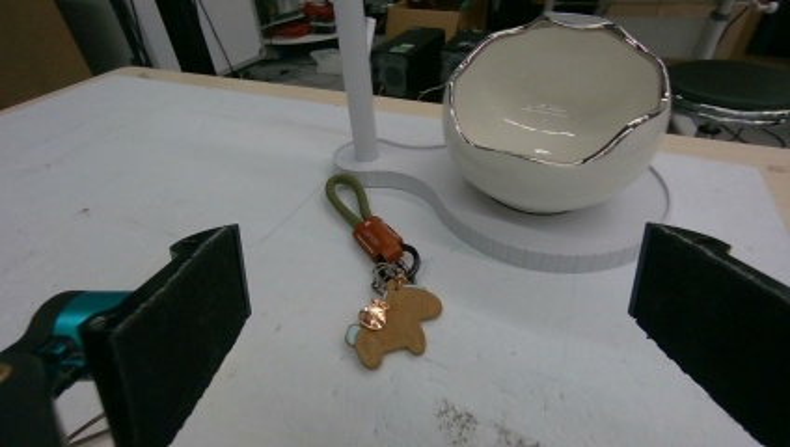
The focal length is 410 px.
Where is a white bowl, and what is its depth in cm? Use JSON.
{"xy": [558, 92], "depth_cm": 29.2}
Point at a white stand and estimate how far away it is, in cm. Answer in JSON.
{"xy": [582, 241], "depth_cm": 24.9}
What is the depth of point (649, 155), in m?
0.227
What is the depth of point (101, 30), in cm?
163.9
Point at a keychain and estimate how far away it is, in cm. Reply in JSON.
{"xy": [384, 330], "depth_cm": 21.7}
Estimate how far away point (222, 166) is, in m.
0.369
